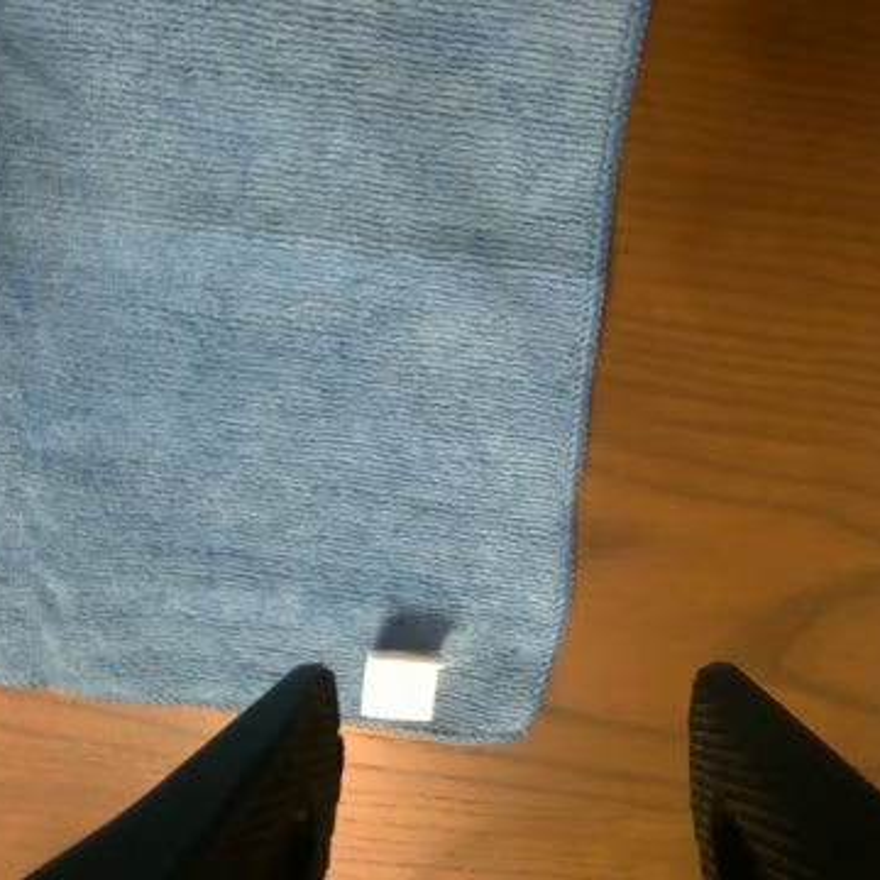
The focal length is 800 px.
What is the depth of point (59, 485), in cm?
21.7
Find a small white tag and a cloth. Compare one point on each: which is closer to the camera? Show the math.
Small white tag: pixel (402, 673), depth: about 23.4 cm
Cloth: pixel (167, 245), depth: about 19.6 cm
Depths: 19.6 < 23.4
Closer to the camera: cloth
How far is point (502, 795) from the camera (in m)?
0.250
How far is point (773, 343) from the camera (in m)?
0.207
